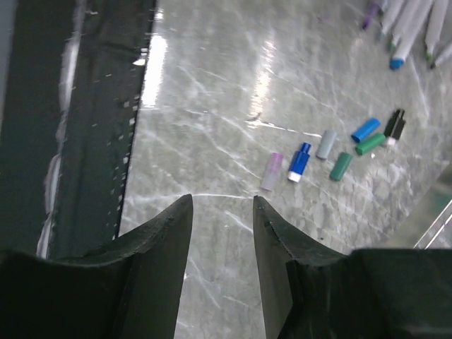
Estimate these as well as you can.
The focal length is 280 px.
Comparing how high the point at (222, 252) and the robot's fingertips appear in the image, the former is lower.
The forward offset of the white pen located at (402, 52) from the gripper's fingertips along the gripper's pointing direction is 8in.
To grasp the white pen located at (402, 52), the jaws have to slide right.
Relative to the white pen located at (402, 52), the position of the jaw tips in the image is lower.
